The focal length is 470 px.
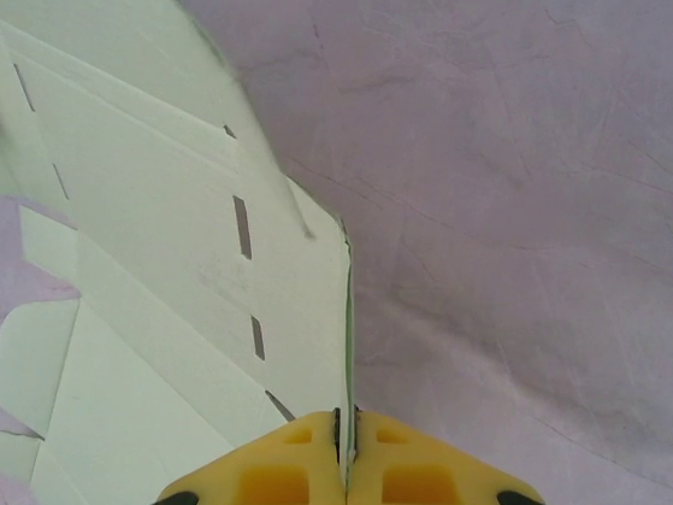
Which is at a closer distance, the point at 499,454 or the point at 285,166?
the point at 499,454

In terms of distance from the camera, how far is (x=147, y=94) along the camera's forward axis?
160 millimetres

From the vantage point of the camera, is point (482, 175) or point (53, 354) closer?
point (482, 175)

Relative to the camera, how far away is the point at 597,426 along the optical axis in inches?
7.11

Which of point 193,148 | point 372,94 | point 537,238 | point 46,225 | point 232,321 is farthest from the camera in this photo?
point 46,225

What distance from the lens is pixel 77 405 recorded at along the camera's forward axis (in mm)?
282

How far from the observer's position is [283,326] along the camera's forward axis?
0.512 feet

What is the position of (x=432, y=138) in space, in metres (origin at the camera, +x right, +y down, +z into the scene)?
(0.047, -0.055, 0.229)

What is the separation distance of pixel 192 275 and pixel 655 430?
0.612ft

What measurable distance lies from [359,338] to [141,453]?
0.459 feet

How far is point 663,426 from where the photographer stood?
0.172 metres

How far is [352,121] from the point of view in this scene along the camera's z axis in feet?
0.817

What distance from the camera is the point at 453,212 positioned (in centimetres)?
21.9

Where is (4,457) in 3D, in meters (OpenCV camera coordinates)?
(-0.220, 0.135, 0.308)

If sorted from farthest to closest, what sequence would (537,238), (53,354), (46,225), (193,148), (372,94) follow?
(53,354)
(46,225)
(372,94)
(537,238)
(193,148)

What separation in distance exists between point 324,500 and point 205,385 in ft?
0.563

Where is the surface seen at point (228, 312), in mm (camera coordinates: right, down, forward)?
(-41, 23, 181)

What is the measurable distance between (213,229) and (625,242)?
16.1 cm

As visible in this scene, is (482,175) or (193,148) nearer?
(193,148)

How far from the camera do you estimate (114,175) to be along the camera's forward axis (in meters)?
0.196

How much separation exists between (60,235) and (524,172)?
0.807 feet

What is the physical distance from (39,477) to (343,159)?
0.896ft

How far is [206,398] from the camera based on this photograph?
22.2 cm
